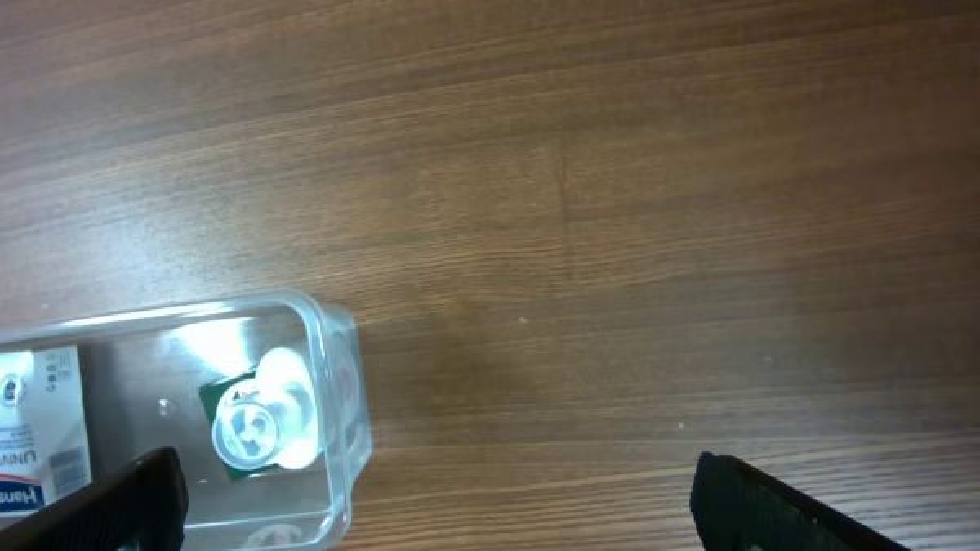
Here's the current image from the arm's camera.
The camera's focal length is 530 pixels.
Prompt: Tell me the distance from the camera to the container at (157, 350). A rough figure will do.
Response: 375 mm.

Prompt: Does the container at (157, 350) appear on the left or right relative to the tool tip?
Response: Left.

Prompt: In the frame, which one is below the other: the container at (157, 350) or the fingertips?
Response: The fingertips.

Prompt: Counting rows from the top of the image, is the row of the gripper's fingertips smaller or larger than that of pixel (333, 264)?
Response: Larger.

